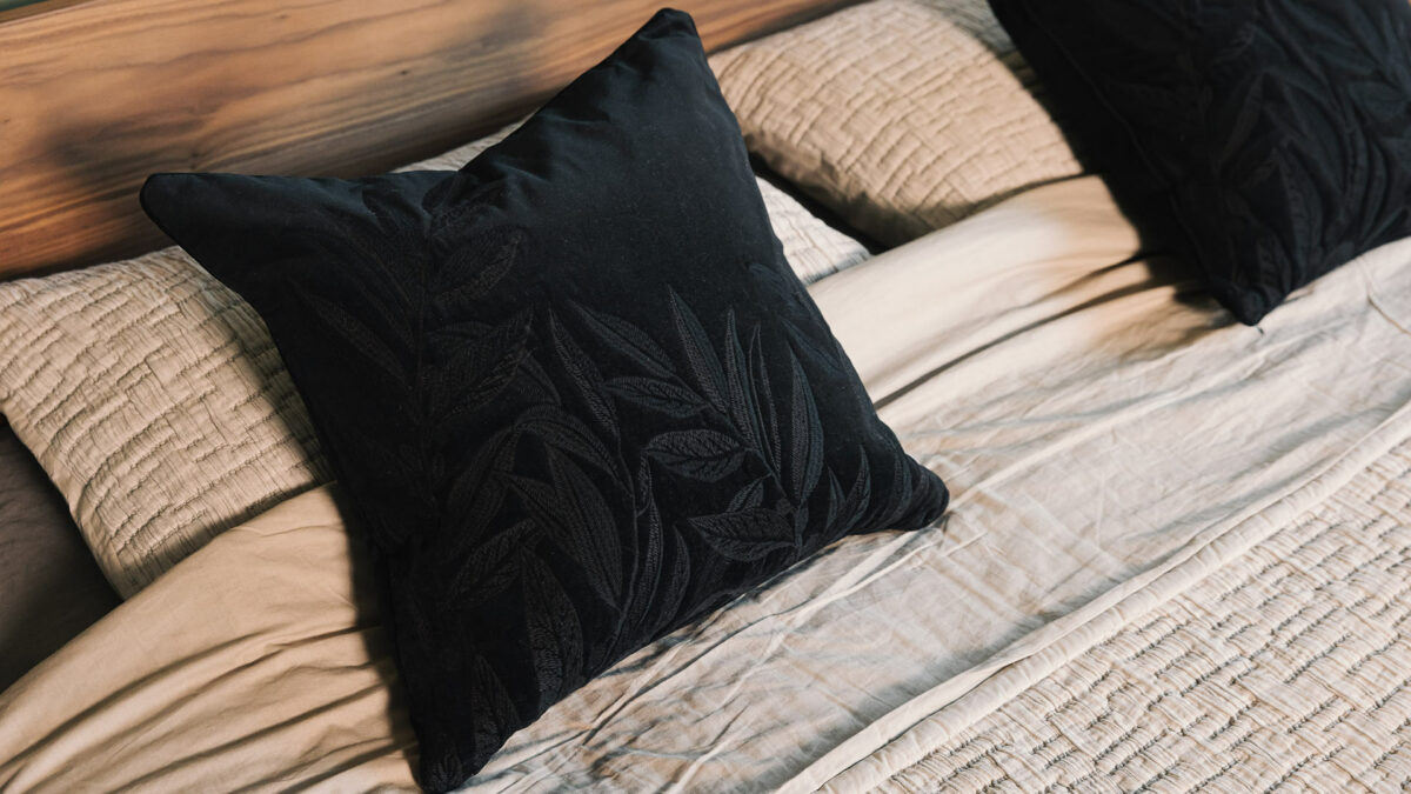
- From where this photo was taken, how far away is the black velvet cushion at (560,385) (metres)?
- 1.302 metres
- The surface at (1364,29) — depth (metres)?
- 1.775 metres
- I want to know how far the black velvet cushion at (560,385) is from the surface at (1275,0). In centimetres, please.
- 95.1 centimetres
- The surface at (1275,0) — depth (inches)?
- 68.8 inches
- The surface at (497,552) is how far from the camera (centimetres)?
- 127.1 centimetres
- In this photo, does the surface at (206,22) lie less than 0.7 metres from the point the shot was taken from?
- nope
